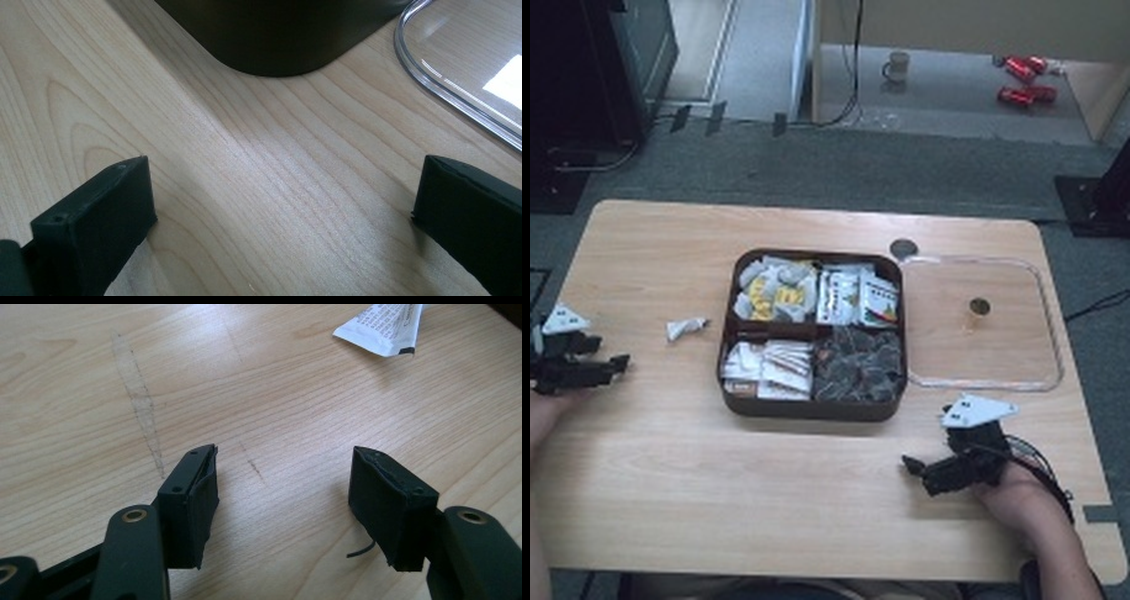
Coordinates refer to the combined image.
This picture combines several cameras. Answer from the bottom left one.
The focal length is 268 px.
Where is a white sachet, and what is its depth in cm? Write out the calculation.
Position in the image: (383, 325)
Endpoints: (335, 330), (417, 330)
Span in pixels = 417 - 335 = 82 px
True span ≈ 4.1 cm
Distance from the camera = focal length * true span / span in pixels = 268 * 4.1 / 82 = 13.4 cm
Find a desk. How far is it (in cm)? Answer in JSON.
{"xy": [258, 401], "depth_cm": 13.0}
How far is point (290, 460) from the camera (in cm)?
11.7
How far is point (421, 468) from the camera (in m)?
0.12
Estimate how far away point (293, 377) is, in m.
0.14
